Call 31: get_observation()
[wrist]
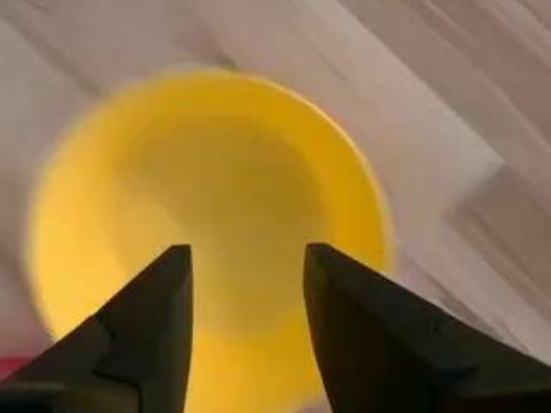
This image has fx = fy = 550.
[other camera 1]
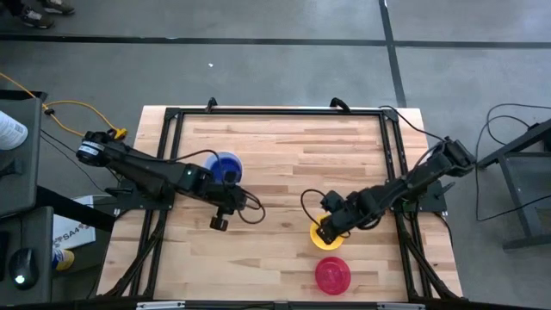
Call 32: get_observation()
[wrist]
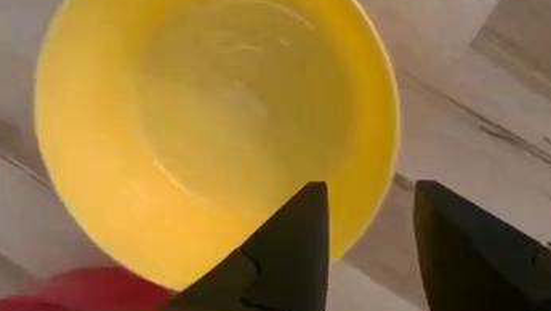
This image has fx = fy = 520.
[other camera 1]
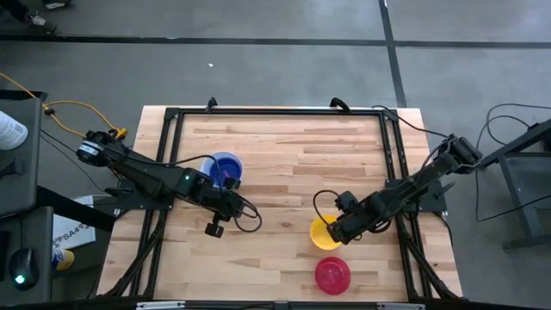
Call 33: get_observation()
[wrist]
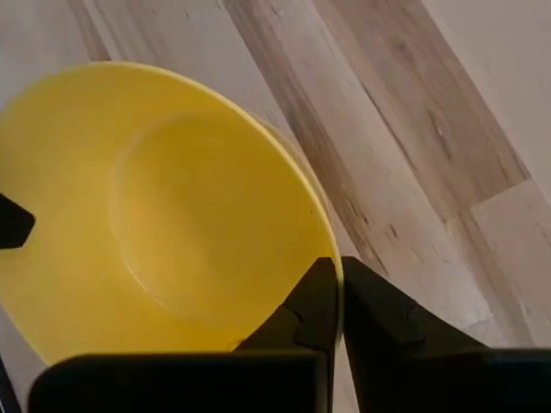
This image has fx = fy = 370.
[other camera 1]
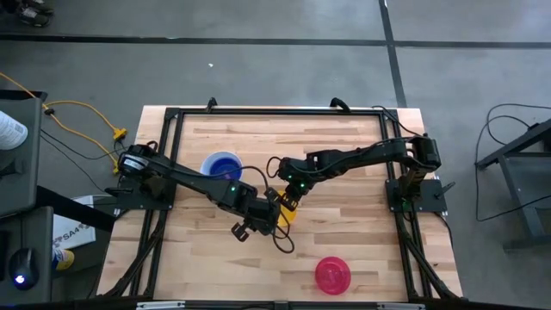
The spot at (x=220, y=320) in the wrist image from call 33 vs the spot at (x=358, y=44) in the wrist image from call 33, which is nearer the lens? Going with the spot at (x=220, y=320) in the wrist image from call 33.
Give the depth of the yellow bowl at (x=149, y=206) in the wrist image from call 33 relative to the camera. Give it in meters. Roughly 0.144 m.
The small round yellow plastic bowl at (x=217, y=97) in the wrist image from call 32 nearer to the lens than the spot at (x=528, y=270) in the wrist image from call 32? no
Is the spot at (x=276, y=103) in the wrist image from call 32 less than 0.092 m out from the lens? no
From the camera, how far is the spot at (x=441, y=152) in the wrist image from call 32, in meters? Roughly 0.207 m from the viewpoint.
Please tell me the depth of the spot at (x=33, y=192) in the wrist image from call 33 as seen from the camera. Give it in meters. Close to 0.133 m.
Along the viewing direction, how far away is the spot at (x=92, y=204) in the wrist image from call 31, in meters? 0.204 m.
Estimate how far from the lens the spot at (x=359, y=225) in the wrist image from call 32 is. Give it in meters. It's about 0.159 m away.
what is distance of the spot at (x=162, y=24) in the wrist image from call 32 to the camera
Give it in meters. 0.203 m.
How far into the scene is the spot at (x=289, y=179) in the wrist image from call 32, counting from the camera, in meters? The spot at (x=289, y=179) in the wrist image from call 32 sits about 0.215 m away.
